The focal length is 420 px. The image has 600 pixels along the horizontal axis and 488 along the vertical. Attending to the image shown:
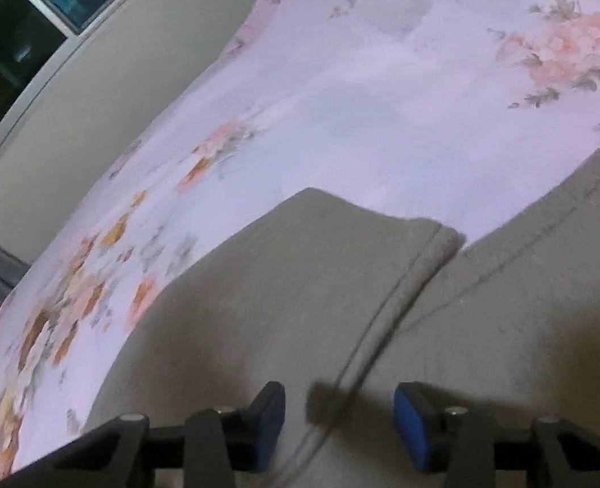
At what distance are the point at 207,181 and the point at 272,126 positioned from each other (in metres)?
0.090

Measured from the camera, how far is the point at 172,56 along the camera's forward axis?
1.664 metres

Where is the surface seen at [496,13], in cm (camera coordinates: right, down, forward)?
(15.1, -19.1, 27.9)

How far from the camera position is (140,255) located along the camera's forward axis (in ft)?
1.490

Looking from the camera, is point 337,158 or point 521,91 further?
point 337,158

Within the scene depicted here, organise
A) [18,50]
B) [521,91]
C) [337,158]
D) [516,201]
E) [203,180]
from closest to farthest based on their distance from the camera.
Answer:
1. [516,201]
2. [521,91]
3. [337,158]
4. [203,180]
5. [18,50]

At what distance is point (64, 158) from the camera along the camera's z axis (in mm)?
1704

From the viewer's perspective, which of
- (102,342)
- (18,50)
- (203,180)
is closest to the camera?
(102,342)

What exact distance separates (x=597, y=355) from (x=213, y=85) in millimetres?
808

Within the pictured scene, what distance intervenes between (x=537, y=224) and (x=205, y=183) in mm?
357

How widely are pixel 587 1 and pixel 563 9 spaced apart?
0.81 inches

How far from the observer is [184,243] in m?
0.390

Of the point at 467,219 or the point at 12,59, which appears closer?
the point at 467,219

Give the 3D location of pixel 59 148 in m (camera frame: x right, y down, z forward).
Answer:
(-1.098, -0.460, 1.678)

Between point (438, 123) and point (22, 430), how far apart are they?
58.8 centimetres

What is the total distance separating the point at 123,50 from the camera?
1.594 metres

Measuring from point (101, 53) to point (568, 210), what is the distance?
1922 millimetres

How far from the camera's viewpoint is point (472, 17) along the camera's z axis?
0.298m

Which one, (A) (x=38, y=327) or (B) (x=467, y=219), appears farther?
(A) (x=38, y=327)

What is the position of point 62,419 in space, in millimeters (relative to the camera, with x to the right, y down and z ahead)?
(-253, 171, 363)

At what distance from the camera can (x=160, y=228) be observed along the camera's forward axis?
459 millimetres

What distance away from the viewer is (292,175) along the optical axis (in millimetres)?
333

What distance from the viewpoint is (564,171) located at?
0.178 meters
